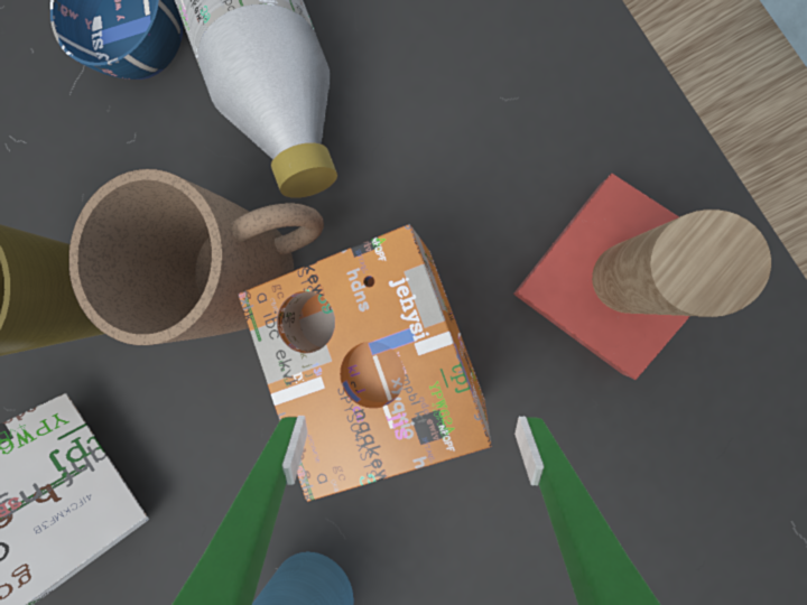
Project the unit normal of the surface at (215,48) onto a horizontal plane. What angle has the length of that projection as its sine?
20°

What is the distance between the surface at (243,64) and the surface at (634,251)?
7.2 inches

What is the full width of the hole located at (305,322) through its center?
1.0 inches

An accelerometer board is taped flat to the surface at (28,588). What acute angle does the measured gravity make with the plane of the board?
41°

